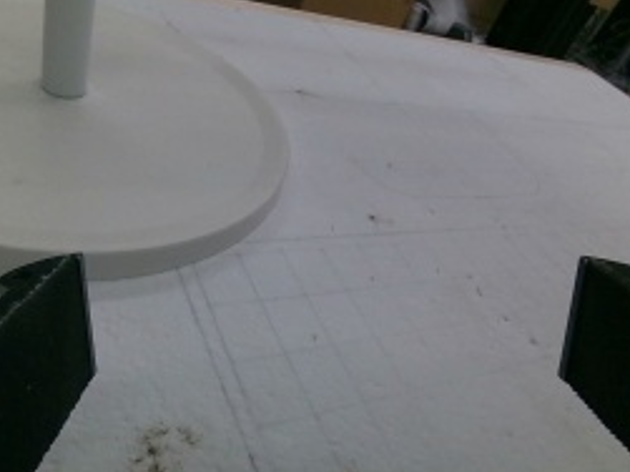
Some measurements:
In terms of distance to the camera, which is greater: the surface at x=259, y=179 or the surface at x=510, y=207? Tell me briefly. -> The more distant is the surface at x=510, y=207.
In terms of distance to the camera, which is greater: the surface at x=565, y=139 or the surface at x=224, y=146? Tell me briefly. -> The more distant is the surface at x=565, y=139.
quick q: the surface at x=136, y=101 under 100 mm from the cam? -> No
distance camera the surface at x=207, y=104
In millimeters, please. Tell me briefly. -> Around 276 mm.
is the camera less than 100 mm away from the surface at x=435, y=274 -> No
